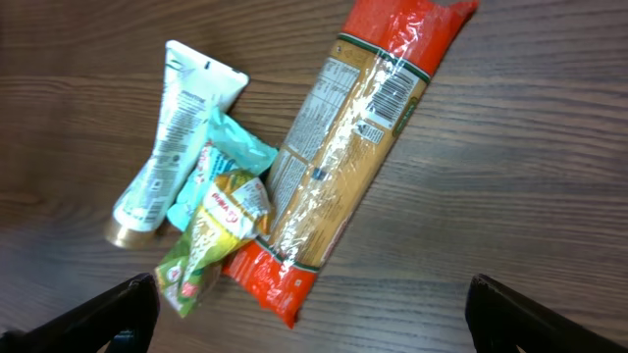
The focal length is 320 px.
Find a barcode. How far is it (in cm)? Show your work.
Location: (387, 104)
Edge pixels: (376, 122), (406, 73)
Span in the image = sqrt((406 - 376)^2 + (122 - 73)^2) = 57 px
True span ≈ 4.1 cm
Distance = focal length * true span / span in the image = 320 * 4.1 / 57 = 23.0 cm
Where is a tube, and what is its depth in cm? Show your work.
Location: (203, 84)
Edge pixels: (118, 245), (209, 58)
Span in the image = sqrt((209 - 118)^2 + (245 - 58)^2) = 208 px
True span ≈ 20.7 cm
Distance = focal length * true span / span in the image = 320 * 20.7 / 208 = 31.8 cm
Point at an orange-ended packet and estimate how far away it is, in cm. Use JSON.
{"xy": [397, 34], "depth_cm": 23.0}
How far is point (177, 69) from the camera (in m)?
0.286
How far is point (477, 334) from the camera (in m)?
0.089
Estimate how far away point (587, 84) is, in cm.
22.3
